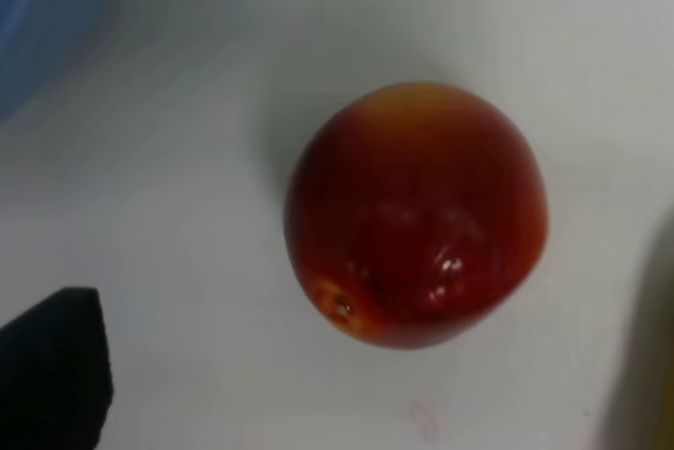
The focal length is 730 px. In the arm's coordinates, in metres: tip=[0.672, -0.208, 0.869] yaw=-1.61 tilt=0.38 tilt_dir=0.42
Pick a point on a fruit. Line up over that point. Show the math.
Fruit: pixel (415, 215)
Spot straight below the gripper: (449, 274)
Offset right in the picture ~ -0.009 m
Offset up in the picture ~ 0.015 m
Picture right, in the arm's axes = (cos(yaw), sin(yaw)) = (cos(-1.61), sin(-1.61)) = (-0.039, -0.999)
Picture up, in the arm's axes = (-sin(yaw), cos(yaw)) = (0.999, -0.039)
Move = offset right * picture right + offset up * picture up = -0.009 * (-0.039, -0.999) + 0.015 * (0.999, -0.039) = (0.015, 0.008) m
Goal = tip + move = (0.672, -0.208) + (0.015, 0.008) = (0.687, -0.200) m
Length of the move = sqrt(0.015**2 + 0.008**2) = 0.017 m
Lined up to begin with (within 0.02 m)? 0.017 < 0.02, so yes
